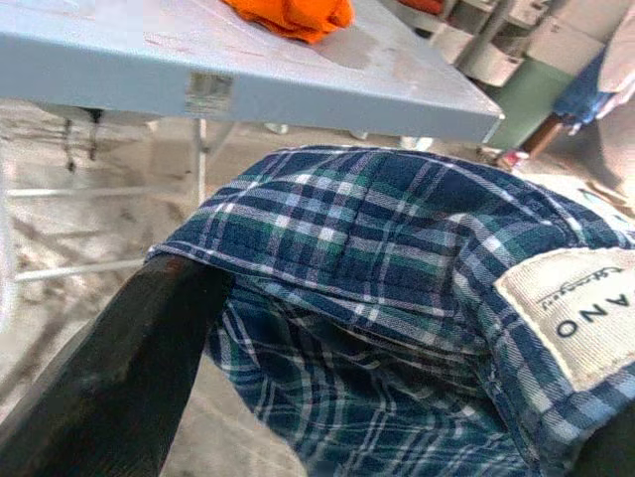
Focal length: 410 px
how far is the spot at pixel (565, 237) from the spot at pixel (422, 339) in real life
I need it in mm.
~31 millimeters
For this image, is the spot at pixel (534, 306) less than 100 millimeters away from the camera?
yes
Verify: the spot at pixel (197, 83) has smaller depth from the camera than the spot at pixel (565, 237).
no
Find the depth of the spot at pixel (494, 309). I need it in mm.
~65 millimeters
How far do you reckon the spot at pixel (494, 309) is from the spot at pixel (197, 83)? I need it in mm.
~289 millimeters
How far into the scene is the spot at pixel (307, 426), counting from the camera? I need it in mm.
~112 millimeters
